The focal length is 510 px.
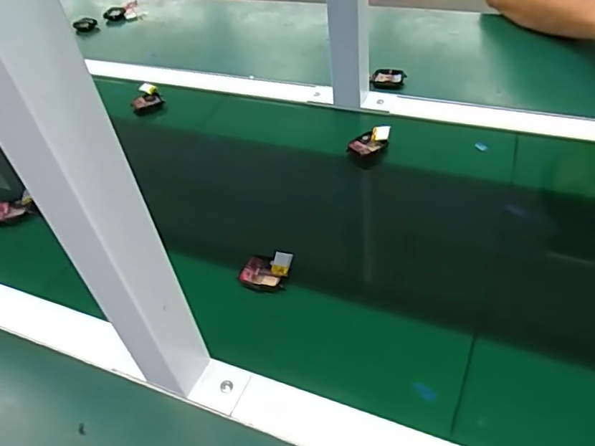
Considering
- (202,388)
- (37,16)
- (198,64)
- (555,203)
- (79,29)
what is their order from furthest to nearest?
(79,29) → (198,64) → (555,203) → (202,388) → (37,16)

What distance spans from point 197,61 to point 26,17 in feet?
2.263

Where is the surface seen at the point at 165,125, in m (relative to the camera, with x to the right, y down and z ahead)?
(-0.190, -0.140, 0.732)

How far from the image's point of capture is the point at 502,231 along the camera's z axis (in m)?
0.622

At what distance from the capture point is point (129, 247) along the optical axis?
313mm

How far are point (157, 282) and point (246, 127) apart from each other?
1.363 ft

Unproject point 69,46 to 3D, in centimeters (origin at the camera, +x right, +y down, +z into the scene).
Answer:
(-10.6, -8.2, 23.7)

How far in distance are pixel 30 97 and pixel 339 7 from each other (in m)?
0.458

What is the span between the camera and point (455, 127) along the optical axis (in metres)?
0.636

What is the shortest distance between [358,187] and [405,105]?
0.125 m

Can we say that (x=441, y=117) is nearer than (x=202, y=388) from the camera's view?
No

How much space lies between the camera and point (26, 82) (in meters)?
0.222

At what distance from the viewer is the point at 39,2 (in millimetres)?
218

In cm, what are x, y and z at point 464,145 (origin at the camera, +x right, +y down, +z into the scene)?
(20.4, -9.5, 62.1)

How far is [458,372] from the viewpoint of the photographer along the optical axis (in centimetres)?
40.8

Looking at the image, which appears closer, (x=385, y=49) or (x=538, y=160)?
(x=538, y=160)

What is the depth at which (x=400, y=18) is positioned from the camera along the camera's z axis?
846 millimetres

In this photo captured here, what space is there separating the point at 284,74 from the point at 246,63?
0.073m

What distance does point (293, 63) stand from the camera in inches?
33.04

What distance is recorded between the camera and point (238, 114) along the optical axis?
0.731 m

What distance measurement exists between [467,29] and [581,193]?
0.391 meters

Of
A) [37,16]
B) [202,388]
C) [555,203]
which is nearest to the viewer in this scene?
[37,16]
